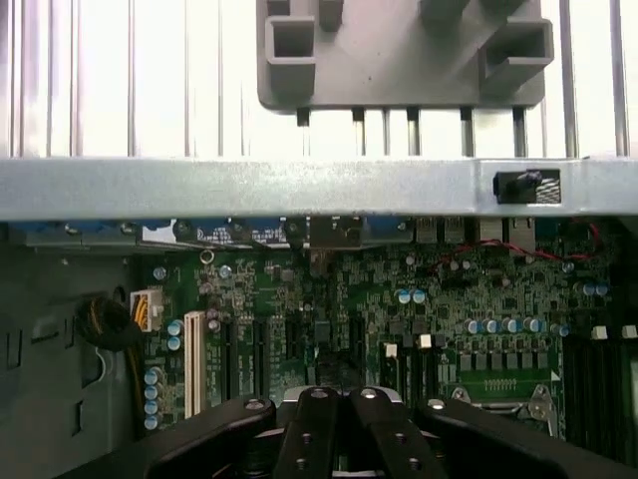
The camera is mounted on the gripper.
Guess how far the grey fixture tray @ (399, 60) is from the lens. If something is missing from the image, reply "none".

Somewhere near 11.0 inches.

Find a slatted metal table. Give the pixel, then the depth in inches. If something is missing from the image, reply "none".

(131, 81), 10.9 inches

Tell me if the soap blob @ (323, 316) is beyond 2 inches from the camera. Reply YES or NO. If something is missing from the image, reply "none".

none

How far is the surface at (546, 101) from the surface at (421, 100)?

I get 3.9 inches.

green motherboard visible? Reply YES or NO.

YES

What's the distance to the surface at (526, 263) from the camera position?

Looks like 10.1 inches.

